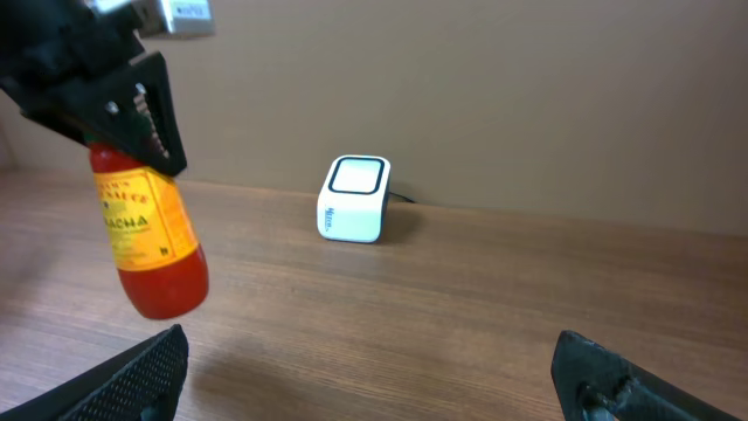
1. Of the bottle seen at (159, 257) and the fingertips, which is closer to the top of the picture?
the bottle seen at (159, 257)
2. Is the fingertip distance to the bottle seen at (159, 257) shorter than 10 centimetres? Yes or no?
no
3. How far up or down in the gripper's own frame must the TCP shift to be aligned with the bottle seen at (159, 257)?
down by 6.8 centimetres
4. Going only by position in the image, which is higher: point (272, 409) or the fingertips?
the fingertips
